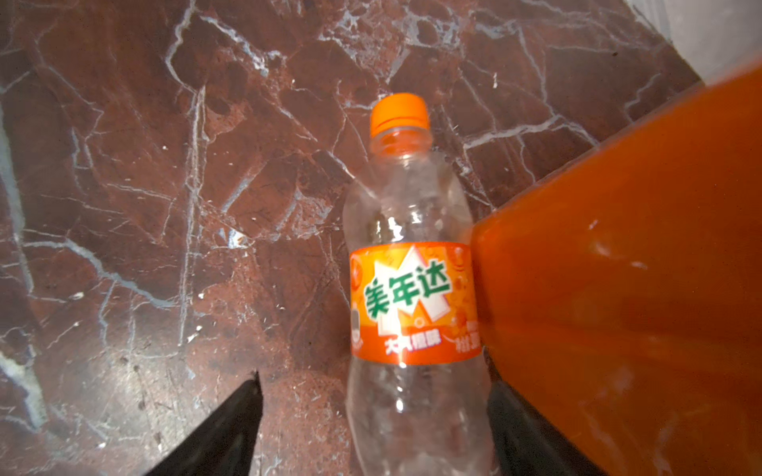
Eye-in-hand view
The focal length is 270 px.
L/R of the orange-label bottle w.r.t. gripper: right
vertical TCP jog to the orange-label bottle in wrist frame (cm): up 2.3
